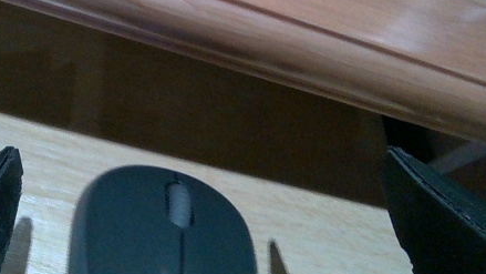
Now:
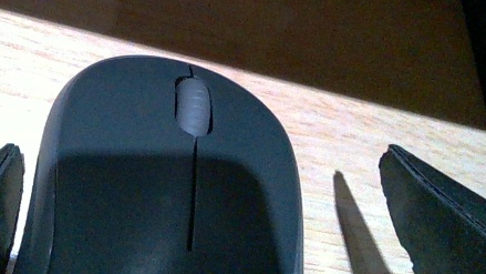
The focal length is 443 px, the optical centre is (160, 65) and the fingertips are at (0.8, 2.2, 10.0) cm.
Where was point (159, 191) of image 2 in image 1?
[157, 267]
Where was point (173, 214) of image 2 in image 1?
out of view
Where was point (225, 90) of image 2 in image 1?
[202, 192]
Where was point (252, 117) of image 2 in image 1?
[222, 212]
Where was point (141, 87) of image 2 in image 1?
[142, 191]
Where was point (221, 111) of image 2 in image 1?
[200, 208]
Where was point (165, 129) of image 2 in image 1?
[160, 223]
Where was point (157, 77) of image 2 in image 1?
[152, 183]
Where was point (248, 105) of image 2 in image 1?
[219, 203]
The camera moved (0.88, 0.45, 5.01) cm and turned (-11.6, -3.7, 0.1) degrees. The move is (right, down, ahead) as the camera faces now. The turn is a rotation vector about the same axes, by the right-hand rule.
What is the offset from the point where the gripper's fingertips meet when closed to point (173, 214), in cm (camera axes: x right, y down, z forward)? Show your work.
Match in image 1: out of view, so can't triangulate
Depth by eye ≈ 8.3 cm
Right of the camera = (x − centre x) × depth / focal length = (173 − 160) × 8.3 / 443 = 0.2 cm
Down from the camera = (y − centre y) × depth / focal length = (214 − 65) × 8.3 / 443 = 2.8 cm
From the fingertips = (right, down, depth) − fingertips = (0.2, 2.8, 8.3) − (0.8, 2.2, 10.0) = (-0.6, 0.6, -1.7) cm
Between the fingers? yes
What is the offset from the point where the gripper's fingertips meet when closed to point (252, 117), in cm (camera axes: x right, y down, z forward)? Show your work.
Match in image 1: (222, 212)
Lens distortion: small
Without the rotation = (222, 212) rotated by (11.6, 3.7, -0.1) degrees = (248, 118)
Parallax in x = 248 − 252 = -4 px, too small to triangulate
Depth by eye ≈ 10.4 cm
Right of the camera = (x − centre x) × depth / focal length = (252 − 160) × 10.4 / 443 = 2.2 cm
Down from the camera = (y − centre y) × depth / focal length = (117 − 65) × 10.4 / 443 = 1.2 cm
From the fingertips = (right, down, depth) − fingertips = (2.2, 1.2, 10.4) − (0.8, 2.2, 10.0) = (1.4, -1.0, 0.4) cm
Between the fingers? maybe
